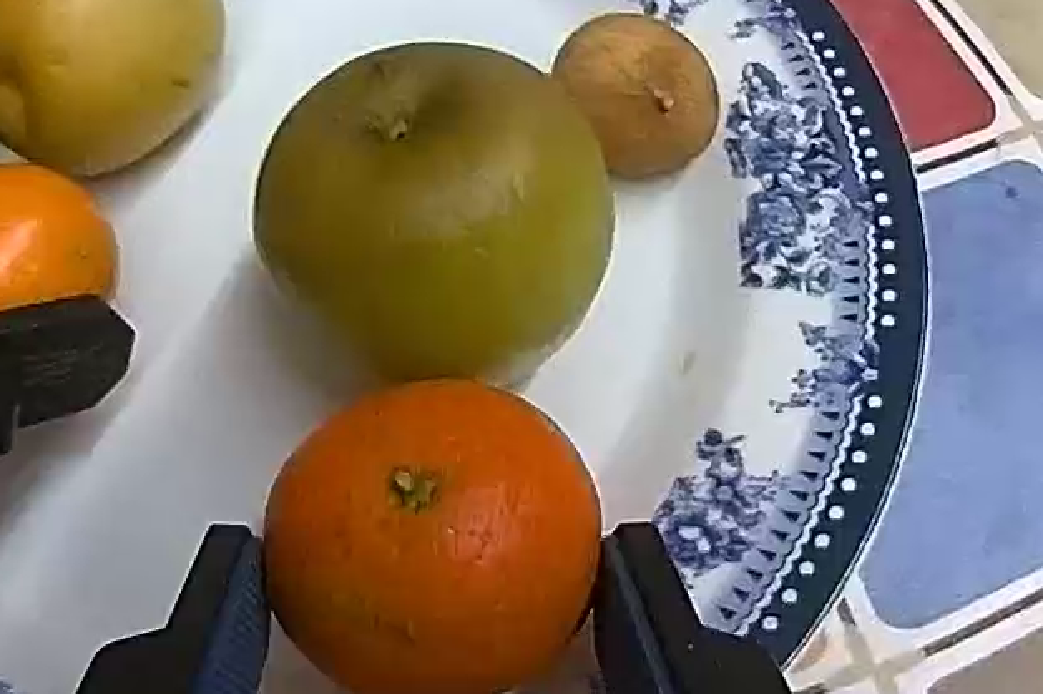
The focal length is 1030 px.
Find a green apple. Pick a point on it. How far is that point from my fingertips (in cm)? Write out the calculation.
Where the fingertips would meet: pixel (439, 560), depth ≈ 12.9 cm
Green apple: pixel (434, 215), depth ≈ 12.3 cm
Ahead = object depth - fingertip depth = 12.3 - 12.9 = -0.6 cm
Right of the fingertips ≈ -0.1 cm
Down from the fingertips ≈ -4.4 cm
Straight-line distance = √(ahead² + right² + down²) = √((-0.6)² + (-0.1)² + (-4.4)²) = 4.4 cm
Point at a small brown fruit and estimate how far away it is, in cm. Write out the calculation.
Location: (636, 93)
Edge pixels: (599, 15), (689, 167)
Size in the image = √((689 - 599)² + (167 - 15)²) = 177 px
Actual size ≈ 2.8 cm
Depth = focal length · actual size / size in the image = 1030 · 2.8 / 177 = 16.3 cm
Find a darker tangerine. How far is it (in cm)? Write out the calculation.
Location: (434, 547)
Edge pixels: (266, 546), (600, 546)
Size in the image = 600 - 266 = 334 px
Actual size ≈ 3.9 cm
Depth = focal length · actual size / size in the image = 1030 · 3.9 / 334 = 12.0 cm
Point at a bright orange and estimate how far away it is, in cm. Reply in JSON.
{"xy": [5, 243], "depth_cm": 14.9}
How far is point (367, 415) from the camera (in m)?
0.122
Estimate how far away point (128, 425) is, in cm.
16.0
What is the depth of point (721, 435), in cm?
13.9
